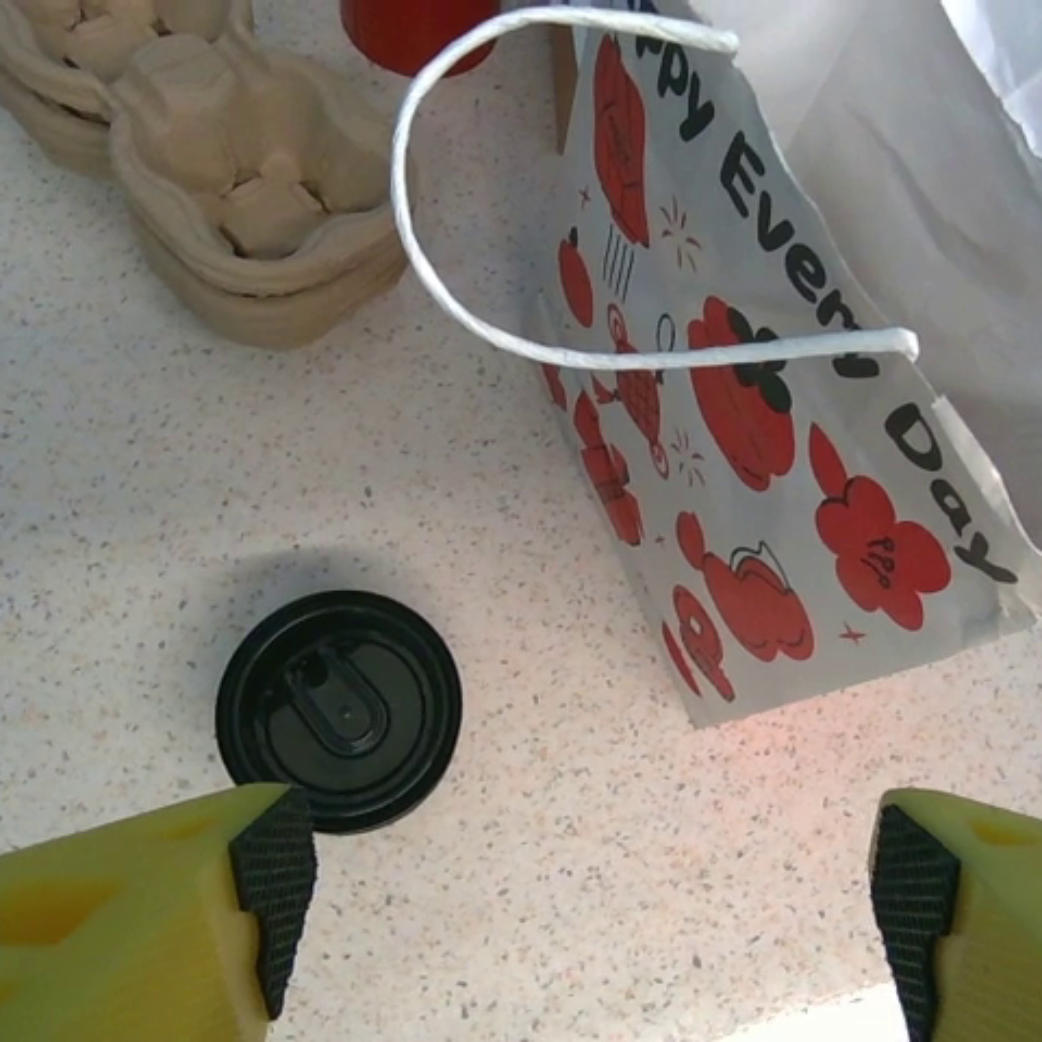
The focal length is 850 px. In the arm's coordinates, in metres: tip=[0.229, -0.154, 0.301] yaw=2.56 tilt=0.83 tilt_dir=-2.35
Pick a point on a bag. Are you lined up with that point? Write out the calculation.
Bag: pixel (793, 415)
Where the gripper would land, going straight down: (442, 817)
Offset right in the picture ~ 0.071 m
Offset up in the picture ~ 0.098 m
Picture right, in the arm's axes = (cos(yaw), sin(yaw)) = (cos(2.56), sin(2.56)) = (-0.836, 0.549)
Picture up, in the arm's axes = (-sin(yaw), cos(yaw)) = (-0.549, -0.836)
Move = offset right * picture right + offset up * picture up = 0.071 * (-0.836, 0.549) + 0.098 * (-0.549, -0.836) = (-0.113, -0.043) m
New position = tip + move = (0.229, -0.154) + (-0.113, -0.043) = (0.116, -0.197) m
Length of the move = sqrt((-0.113)**2 + (-0.043)**2) = 0.121 m
Lined up (within 0.02 m)? 0.121 >= 0.02, so no
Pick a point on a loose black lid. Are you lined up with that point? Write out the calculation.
Loose black lid: pixel (339, 708)
Where the gripper would land, going straight down: (442, 817)
Offset right in the picture ~ -0.045 m
Offset up in the picture ~ 0.039 m
Picture right, in the arm's axes = (cos(yaw), sin(yaw)) = (cos(2.56), sin(2.56)) = (-0.836, 0.549)
Picture up, in the arm's axes = (-sin(yaw), cos(yaw)) = (-0.549, -0.836)
Move = offset right * picture right + offset up * picture up = -0.045 * (-0.836, 0.549) + 0.039 * (-0.549, -0.836) = (0.016, -0.057) m
New position = tip + move = (0.229, -0.154) + (0.016, -0.057) = (0.245, -0.211) m
Length of the move = sqrt(0.016**2 + (-0.057)**2) = 0.059 m
Lined up (within 0.02 m)? 0.059 >= 0.02, so no
